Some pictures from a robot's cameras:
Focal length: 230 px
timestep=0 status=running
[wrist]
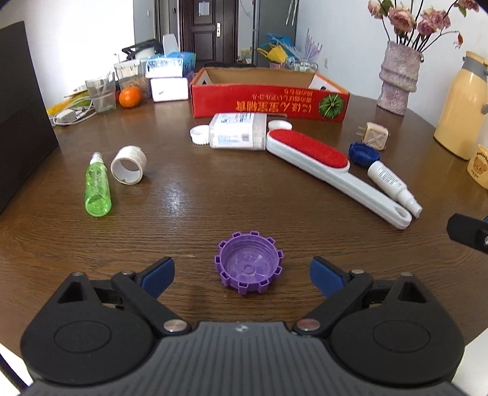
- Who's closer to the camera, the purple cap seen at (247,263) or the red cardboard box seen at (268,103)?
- the purple cap
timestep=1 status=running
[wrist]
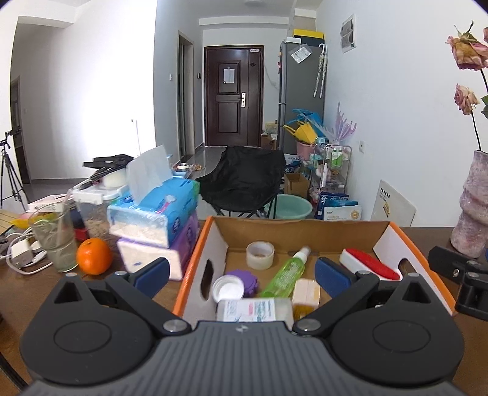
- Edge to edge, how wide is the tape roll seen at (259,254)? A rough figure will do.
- 4 cm
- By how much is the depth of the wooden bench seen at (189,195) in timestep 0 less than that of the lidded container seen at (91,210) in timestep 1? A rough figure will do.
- 7 cm
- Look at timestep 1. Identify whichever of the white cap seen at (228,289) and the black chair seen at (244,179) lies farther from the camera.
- the black chair
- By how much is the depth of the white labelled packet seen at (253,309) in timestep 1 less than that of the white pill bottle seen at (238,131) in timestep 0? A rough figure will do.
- 8 cm
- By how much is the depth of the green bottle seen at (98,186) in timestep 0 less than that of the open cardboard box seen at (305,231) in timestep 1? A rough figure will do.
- 14 cm
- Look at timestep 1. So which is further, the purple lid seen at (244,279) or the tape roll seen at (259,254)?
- the tape roll
